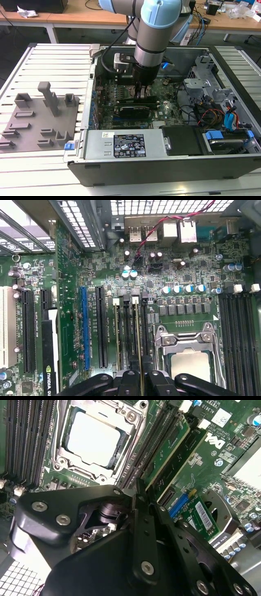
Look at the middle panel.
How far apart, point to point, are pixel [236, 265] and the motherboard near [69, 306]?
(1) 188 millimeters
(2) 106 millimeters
(1) 188 millimeters

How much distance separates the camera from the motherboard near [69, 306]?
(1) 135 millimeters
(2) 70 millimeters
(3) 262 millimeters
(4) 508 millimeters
(1) 135 millimeters

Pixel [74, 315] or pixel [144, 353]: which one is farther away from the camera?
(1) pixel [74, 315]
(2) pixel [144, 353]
(2) pixel [144, 353]

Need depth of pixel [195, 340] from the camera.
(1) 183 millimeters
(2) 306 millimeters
(1) 183 millimeters

